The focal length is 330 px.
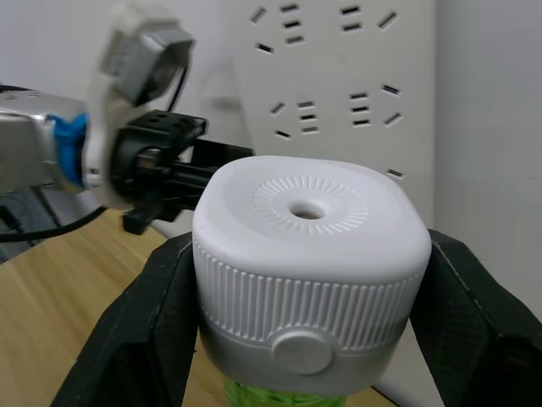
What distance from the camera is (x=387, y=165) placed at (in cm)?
16.3

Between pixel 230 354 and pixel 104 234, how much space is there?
0.572m

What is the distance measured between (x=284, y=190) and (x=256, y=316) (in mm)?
37

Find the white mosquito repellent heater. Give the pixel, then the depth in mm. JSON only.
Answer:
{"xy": [308, 254], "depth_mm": 66}

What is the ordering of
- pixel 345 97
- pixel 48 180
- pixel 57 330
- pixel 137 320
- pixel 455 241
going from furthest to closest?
pixel 57 330, pixel 48 180, pixel 345 97, pixel 455 241, pixel 137 320

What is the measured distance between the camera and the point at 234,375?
0.266 ft

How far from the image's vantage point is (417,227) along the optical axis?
3.01 inches

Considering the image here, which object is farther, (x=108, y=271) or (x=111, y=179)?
(x=108, y=271)

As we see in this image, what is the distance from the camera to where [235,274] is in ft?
0.218

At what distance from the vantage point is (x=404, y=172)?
0.535ft

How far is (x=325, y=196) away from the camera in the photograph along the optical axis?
3.62 inches

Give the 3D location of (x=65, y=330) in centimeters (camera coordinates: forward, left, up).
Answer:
(43.8, 27.4, -16.9)

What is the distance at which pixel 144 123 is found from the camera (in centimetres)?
18.7

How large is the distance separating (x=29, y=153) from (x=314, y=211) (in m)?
0.184

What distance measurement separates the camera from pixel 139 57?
15.6 cm

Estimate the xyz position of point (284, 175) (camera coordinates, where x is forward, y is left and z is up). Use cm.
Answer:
(10.1, -0.4, 0.8)

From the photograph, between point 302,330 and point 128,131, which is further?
point 128,131
